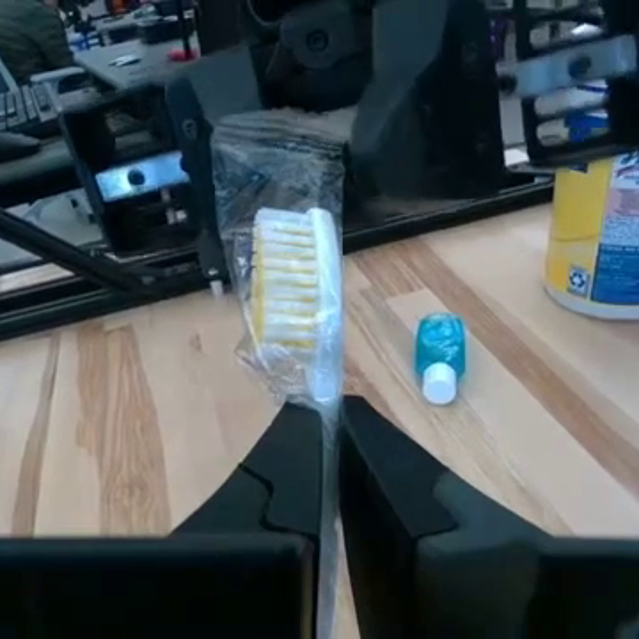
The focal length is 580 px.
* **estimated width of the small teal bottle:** 3.5 cm
